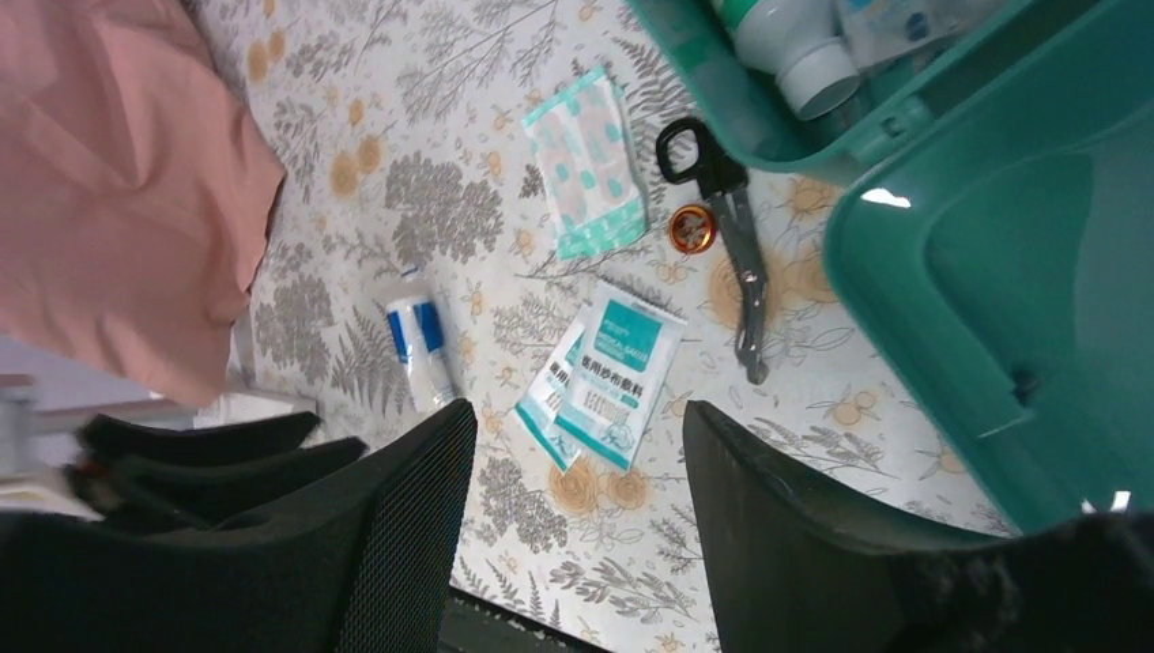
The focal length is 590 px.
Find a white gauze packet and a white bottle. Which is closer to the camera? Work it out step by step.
White gauze packet: pixel (630, 340), depth ≈ 34.0 cm
White bottle: pixel (787, 46), depth ≈ 24.2 cm
Comparison: 24.2 < 34.0
Answer: white bottle
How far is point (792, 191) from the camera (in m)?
0.284
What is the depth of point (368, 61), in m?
0.464
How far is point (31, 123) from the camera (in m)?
0.498
